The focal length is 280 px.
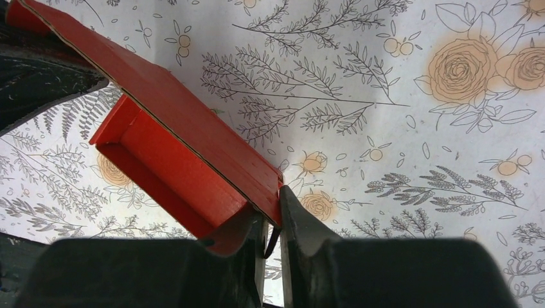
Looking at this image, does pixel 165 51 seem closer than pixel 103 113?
Yes

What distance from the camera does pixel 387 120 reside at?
20.0cm

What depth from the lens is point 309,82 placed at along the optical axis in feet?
0.67

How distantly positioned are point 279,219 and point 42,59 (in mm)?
116

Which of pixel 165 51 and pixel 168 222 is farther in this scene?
pixel 168 222

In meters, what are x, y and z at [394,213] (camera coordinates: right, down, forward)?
(0.095, 0.045, 0.220)

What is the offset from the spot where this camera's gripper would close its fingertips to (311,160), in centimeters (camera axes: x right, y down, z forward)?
(2.9, -1.5, 7.1)

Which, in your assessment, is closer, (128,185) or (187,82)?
(187,82)

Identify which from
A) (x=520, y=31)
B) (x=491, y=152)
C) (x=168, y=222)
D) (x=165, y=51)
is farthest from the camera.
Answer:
(x=168, y=222)

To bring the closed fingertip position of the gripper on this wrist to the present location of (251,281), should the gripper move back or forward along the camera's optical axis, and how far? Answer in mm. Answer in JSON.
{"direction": "back", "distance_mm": 69}

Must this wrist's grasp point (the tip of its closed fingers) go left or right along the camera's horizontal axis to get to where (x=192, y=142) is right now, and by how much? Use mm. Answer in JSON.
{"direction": "left", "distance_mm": 32}

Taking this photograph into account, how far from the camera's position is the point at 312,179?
225 millimetres

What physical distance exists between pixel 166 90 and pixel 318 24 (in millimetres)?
112

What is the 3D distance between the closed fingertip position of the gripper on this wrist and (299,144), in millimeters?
77

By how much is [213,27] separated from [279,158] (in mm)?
111

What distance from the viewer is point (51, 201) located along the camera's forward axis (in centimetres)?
28.8

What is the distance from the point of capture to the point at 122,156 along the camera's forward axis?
0.708ft

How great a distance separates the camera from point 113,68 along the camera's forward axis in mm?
109

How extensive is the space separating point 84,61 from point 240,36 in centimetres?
10.7

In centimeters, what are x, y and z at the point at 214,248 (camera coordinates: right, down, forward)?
(-1.5, 2.3, 7.1)

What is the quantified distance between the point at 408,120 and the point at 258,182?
125mm

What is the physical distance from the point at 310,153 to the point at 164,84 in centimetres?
11.6

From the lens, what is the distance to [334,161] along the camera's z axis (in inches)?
8.54

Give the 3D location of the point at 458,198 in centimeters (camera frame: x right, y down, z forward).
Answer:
(13.8, 3.1, 20.7)

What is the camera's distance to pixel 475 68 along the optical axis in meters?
0.18

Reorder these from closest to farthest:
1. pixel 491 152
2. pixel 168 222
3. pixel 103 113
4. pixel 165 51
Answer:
pixel 491 152, pixel 165 51, pixel 103 113, pixel 168 222

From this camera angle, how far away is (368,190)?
8.61 inches
